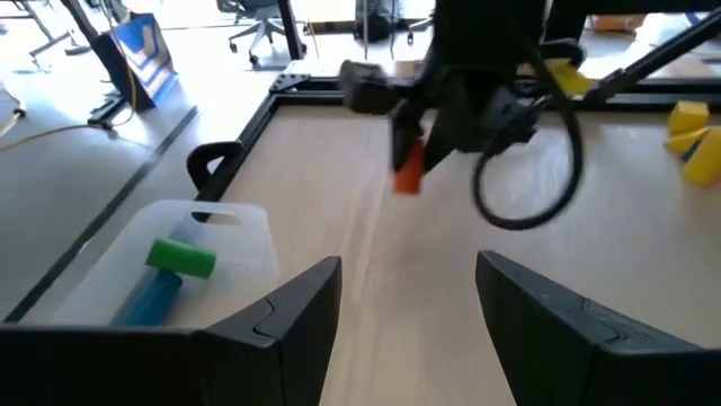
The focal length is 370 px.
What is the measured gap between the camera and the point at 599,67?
606 millimetres

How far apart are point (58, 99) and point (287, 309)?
357.2 centimetres

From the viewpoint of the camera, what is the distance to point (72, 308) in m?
0.286

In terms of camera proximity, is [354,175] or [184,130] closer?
[354,175]

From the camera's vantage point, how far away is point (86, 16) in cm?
222.7

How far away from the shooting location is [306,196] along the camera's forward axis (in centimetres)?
47.0

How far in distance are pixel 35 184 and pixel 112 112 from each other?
0.693 m

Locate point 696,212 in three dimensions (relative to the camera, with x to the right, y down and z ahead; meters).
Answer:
(0.363, 0.007, 0.394)

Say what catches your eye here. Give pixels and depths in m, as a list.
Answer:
- green cylinder (181,258): 0.362 m

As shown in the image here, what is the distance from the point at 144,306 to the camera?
342mm

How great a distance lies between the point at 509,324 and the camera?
8.4 centimetres

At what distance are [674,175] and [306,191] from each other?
0.450m

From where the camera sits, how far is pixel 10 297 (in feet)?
4.855

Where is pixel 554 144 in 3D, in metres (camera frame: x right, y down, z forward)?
(0.259, -0.084, 0.493)

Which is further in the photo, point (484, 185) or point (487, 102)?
point (484, 185)

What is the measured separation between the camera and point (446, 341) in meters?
0.324

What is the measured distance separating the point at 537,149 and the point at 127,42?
2.706 m

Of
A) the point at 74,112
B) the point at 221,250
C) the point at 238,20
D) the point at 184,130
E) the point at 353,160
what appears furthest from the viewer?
the point at 238,20
